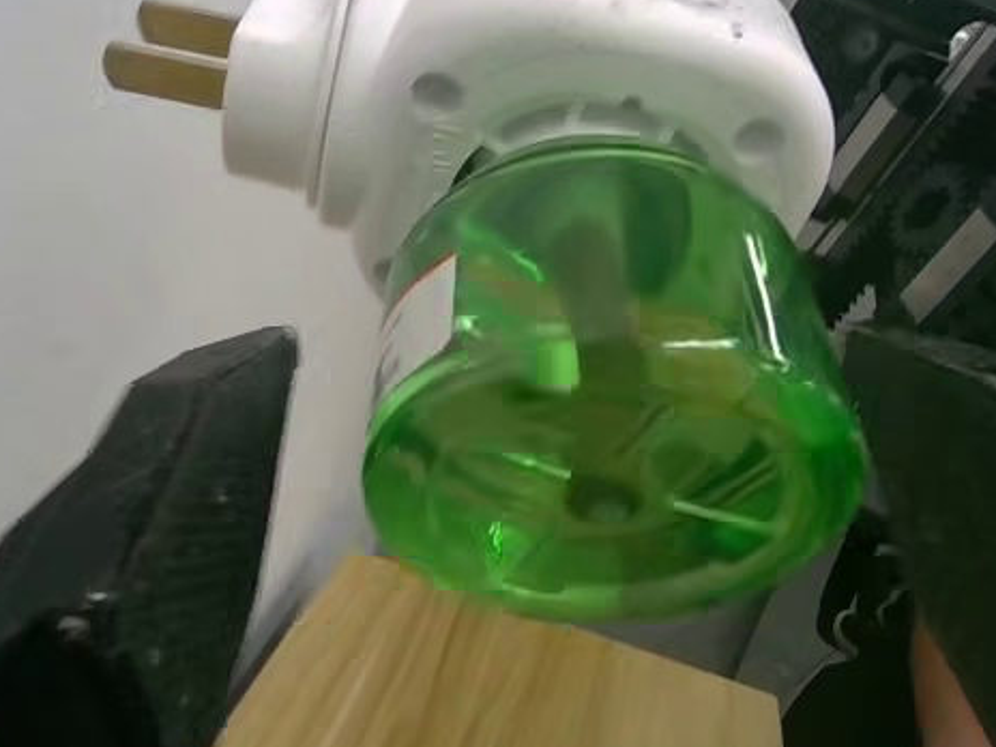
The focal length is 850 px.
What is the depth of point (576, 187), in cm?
8.1
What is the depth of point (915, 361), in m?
0.09
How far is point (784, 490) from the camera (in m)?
0.08
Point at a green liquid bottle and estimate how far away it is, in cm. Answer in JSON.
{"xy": [614, 432], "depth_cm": 8.0}
